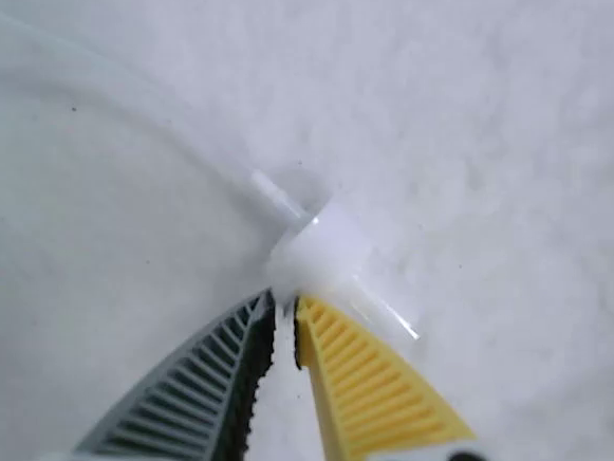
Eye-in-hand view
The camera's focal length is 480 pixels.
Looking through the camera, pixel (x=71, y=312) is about 6.0 in away.
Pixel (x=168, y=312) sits 5.8 in from the camera.
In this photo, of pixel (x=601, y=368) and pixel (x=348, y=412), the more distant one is pixel (x=601, y=368).
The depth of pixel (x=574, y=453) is 5.4 in.
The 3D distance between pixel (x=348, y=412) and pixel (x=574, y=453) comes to 3.6 in.
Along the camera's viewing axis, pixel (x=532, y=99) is 4.9 in out.
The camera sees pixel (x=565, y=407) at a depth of 5.4 in.
